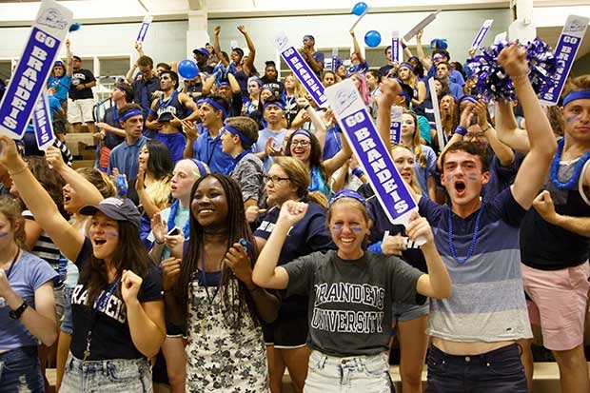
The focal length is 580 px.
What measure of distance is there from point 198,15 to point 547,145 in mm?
14318

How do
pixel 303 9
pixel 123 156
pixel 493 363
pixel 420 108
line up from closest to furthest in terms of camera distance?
pixel 493 363 → pixel 123 156 → pixel 420 108 → pixel 303 9

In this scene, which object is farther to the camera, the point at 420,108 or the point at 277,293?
the point at 420,108

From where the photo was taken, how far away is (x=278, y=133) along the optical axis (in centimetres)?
584

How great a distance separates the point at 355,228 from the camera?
2.56 meters

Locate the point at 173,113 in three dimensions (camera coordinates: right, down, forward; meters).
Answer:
(-1.45, -0.99, 6.97)

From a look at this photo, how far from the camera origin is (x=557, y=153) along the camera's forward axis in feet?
10.1

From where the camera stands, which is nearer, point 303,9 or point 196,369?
point 196,369

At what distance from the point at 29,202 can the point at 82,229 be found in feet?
1.82

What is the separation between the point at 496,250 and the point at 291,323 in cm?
113

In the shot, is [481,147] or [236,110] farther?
[236,110]

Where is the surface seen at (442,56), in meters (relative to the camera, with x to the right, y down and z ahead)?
(2.28, -2.15, 8.98)

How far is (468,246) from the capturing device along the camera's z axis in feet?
8.20

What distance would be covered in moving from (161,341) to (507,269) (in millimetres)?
1510

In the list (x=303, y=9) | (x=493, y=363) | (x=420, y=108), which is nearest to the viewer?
(x=493, y=363)

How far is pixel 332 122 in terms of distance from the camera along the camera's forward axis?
5.54 metres

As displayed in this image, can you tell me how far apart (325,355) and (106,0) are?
15525 mm

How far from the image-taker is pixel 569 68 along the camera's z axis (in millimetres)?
3197

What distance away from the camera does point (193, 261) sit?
8.87ft

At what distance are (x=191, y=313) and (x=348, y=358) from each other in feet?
2.44

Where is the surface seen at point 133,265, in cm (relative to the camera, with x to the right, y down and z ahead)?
(-72, 31, 262)

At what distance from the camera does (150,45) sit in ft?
52.1

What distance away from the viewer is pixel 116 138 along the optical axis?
7098mm
